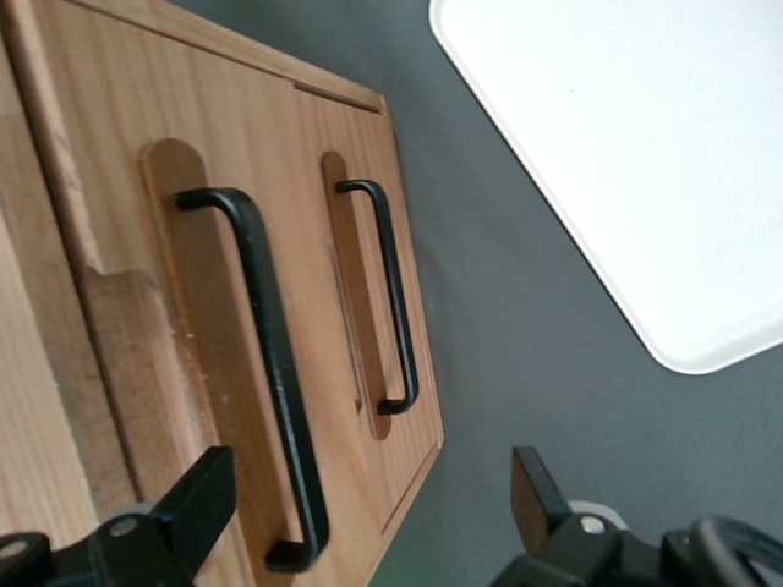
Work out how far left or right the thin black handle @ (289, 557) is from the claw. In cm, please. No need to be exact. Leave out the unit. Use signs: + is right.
-4
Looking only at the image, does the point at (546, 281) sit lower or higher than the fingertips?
higher
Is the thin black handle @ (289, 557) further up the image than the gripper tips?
no
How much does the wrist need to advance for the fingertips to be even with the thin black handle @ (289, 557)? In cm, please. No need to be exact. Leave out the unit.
5
